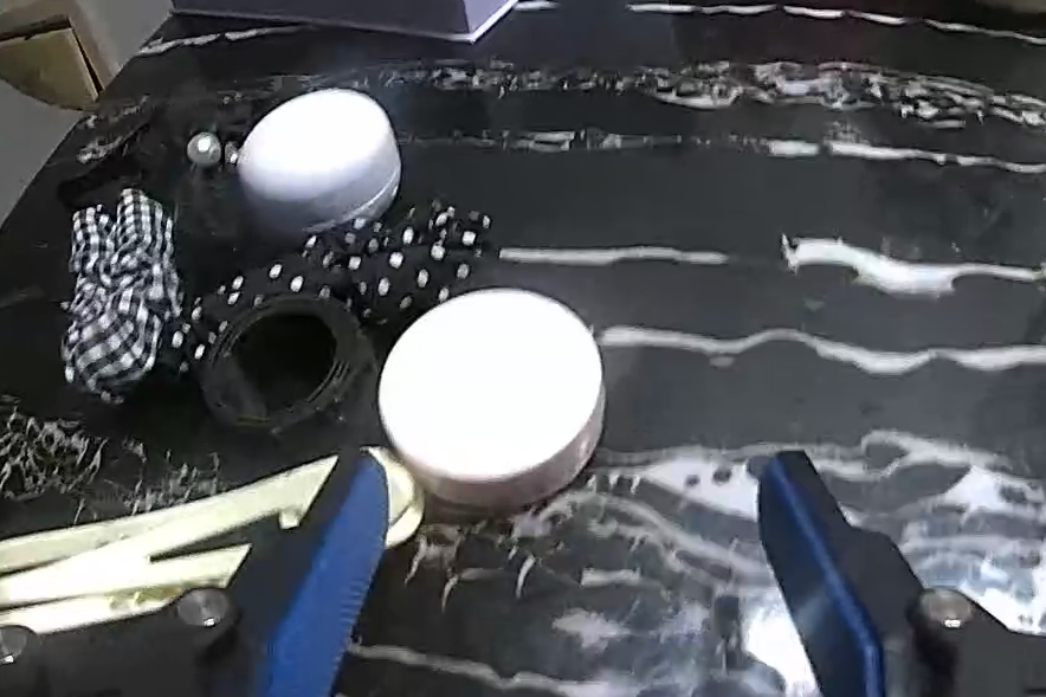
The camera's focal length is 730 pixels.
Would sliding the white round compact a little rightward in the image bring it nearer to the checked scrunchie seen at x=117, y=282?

no

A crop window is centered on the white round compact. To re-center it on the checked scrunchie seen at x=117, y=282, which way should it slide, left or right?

left

